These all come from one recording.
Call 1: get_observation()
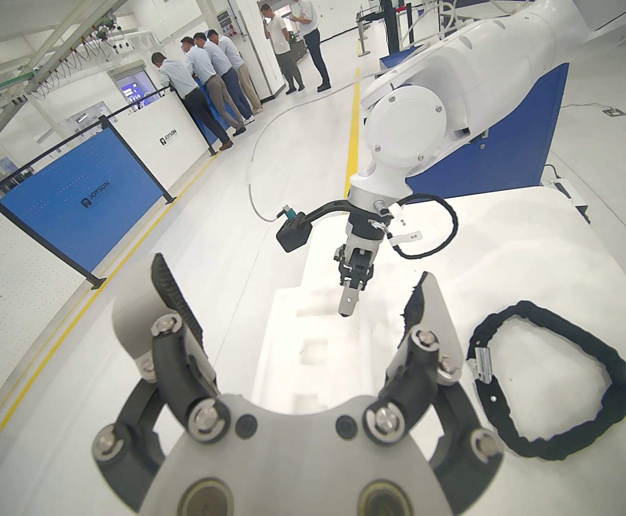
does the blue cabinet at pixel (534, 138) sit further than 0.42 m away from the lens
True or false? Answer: True.
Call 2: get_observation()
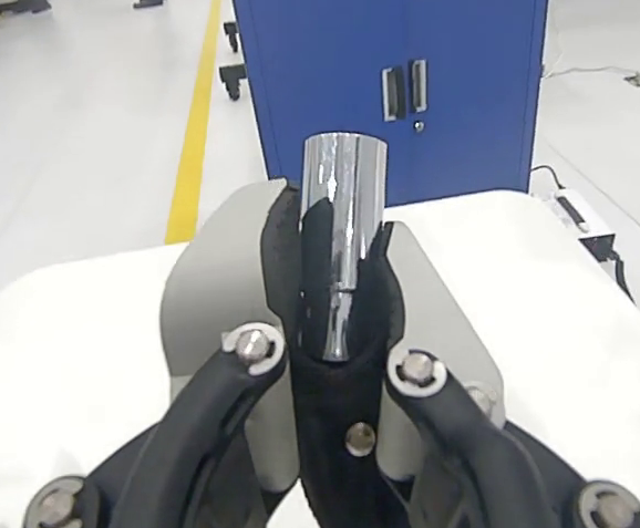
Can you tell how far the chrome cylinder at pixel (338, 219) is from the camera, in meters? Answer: 0.11 m.
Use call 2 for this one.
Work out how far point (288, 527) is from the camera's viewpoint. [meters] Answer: 0.34 m.
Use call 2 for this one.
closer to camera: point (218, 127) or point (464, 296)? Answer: Point (464, 296).
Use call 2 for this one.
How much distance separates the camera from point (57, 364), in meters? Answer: 0.48 m.
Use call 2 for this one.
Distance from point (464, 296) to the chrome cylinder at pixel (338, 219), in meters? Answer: 0.39 m.
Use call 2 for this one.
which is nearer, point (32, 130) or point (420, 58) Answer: Point (420, 58).
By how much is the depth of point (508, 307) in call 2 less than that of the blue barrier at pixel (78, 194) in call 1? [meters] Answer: 1.69 m.
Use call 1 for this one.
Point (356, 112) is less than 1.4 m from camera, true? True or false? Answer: False.
